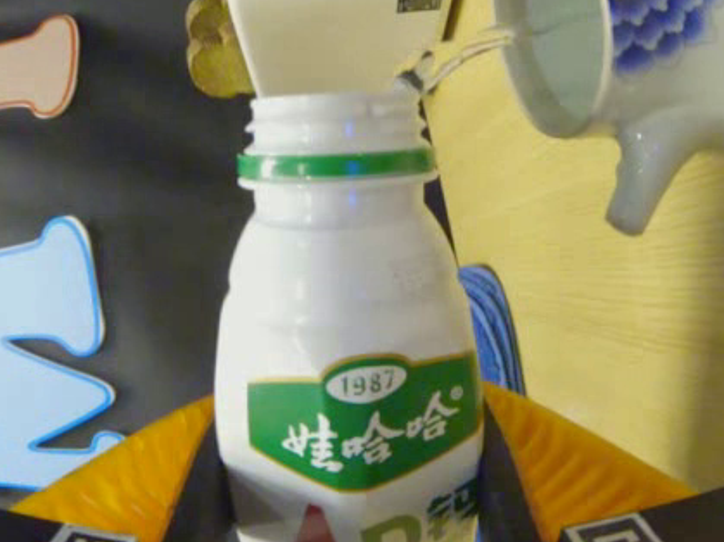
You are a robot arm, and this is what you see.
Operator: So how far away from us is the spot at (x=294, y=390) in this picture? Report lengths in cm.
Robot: 9.3 cm
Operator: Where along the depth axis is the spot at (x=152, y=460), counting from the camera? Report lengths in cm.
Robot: 10.8 cm
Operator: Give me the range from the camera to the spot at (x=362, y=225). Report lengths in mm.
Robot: 95 mm
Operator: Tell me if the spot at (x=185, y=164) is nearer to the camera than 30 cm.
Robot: No
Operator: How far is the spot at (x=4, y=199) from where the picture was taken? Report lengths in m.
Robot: 0.494 m
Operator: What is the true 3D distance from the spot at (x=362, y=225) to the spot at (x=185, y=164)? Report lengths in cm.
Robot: 45.4 cm
